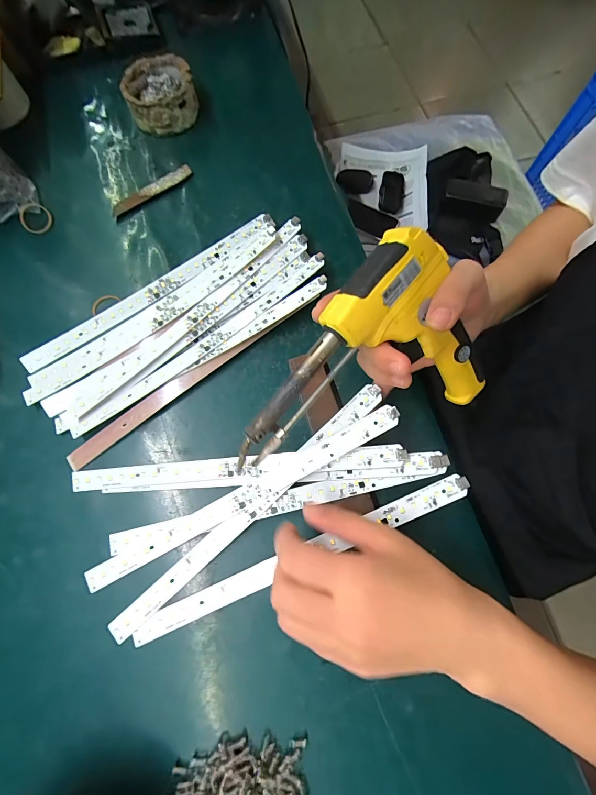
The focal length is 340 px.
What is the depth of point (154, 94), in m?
0.39
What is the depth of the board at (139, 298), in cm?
34.9
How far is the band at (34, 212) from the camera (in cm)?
38.1
